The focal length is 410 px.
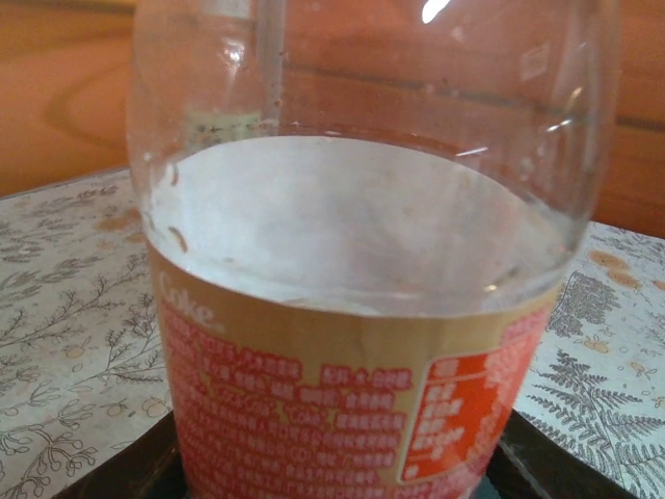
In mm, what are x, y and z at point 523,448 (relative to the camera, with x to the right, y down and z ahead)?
(30, 31, 63)

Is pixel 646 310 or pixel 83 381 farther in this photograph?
pixel 646 310

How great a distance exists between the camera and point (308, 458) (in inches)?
2.00

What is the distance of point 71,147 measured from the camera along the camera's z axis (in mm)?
495

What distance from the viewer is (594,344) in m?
0.300

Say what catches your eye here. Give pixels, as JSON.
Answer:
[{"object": "red-and-white labelled bottle", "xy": [353, 313]}]

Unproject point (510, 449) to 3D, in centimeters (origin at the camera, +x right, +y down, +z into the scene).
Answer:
(2.8, 3.1, 6.3)

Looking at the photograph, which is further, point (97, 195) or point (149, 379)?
point (97, 195)

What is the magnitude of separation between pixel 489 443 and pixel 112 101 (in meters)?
0.599

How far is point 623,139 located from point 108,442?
2.088 feet

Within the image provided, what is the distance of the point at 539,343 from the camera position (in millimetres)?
294

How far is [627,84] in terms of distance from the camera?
50.5cm

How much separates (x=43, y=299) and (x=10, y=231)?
12.1 cm

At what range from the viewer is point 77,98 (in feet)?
1.586

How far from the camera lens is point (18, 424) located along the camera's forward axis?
0.193m

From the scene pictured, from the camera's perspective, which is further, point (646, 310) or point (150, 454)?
point (646, 310)

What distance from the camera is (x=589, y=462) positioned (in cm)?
21.1

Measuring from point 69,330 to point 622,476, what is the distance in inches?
12.74
